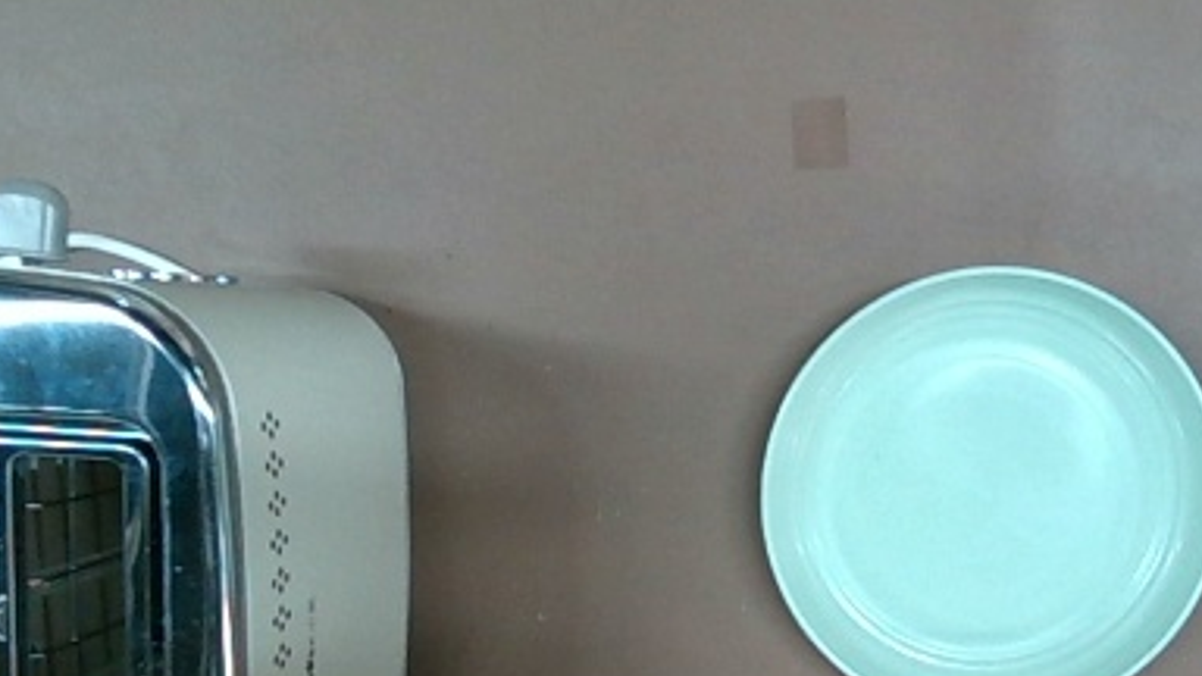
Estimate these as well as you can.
(1) In an upside-down mirrored copy of this picture, flipped only top to bottom, which half holds the toaster: left or right?
Solution: left
(2) Would the toaster get closer to the centre if the camera's view shifted right?
Solution: no
